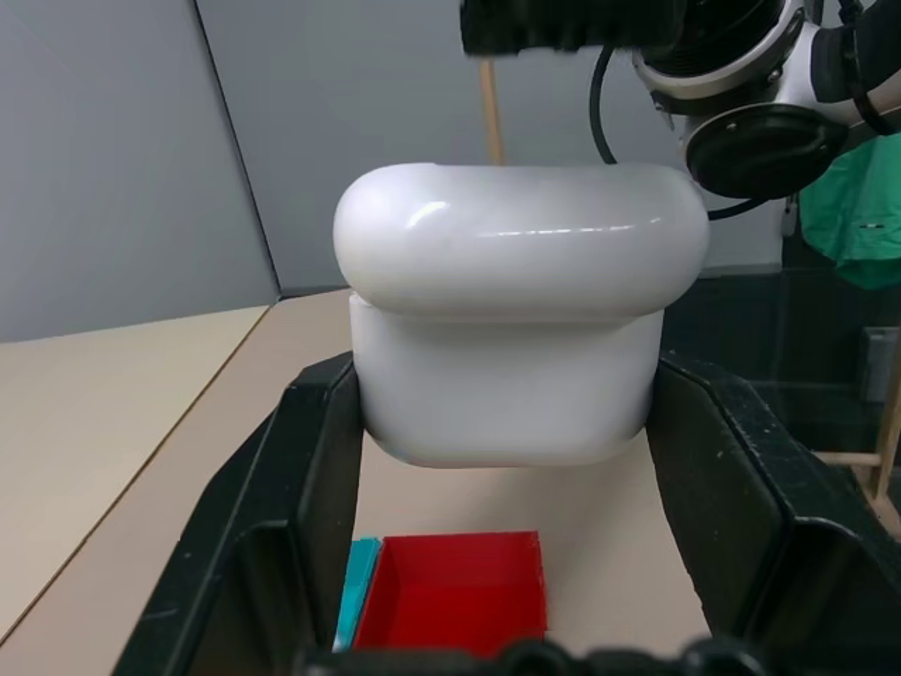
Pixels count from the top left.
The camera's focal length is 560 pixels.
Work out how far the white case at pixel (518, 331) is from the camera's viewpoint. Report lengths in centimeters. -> Approximately 8.2 cm.
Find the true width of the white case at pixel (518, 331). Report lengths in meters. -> roughly 0.047 m
